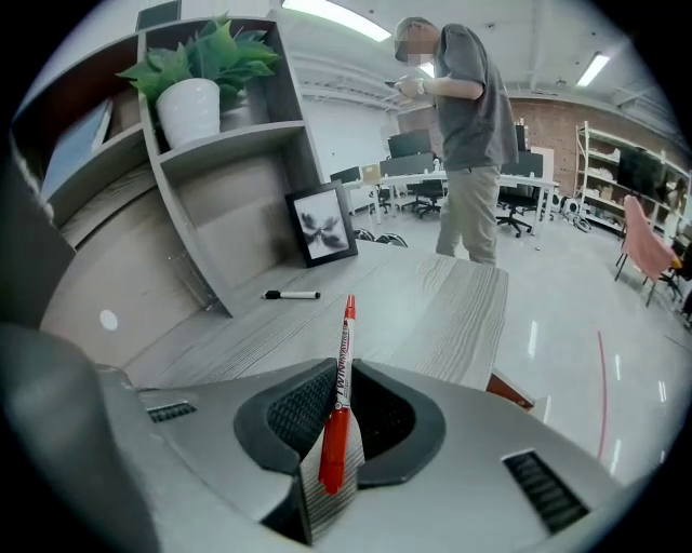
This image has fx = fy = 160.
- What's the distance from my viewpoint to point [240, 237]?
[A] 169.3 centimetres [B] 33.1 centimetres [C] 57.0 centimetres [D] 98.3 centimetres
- B
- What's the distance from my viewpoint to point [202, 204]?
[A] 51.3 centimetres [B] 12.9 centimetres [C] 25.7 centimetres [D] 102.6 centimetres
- C
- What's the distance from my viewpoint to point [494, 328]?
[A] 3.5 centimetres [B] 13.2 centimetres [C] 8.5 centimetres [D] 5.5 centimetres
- B
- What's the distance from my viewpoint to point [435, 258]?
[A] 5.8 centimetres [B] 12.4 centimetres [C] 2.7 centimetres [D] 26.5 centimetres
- D
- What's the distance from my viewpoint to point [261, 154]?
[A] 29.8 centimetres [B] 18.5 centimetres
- A
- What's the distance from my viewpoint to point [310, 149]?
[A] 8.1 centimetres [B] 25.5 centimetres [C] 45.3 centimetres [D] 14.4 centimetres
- B
